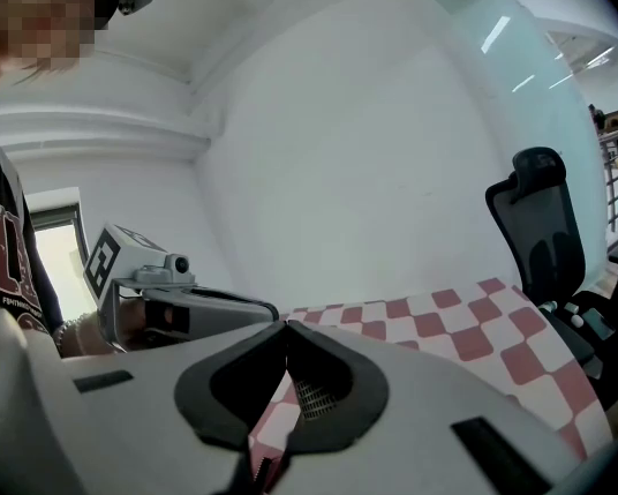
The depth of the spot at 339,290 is 1.180m.
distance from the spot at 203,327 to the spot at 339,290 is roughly 1.131m
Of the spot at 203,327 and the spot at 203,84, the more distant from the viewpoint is the spot at 203,84.
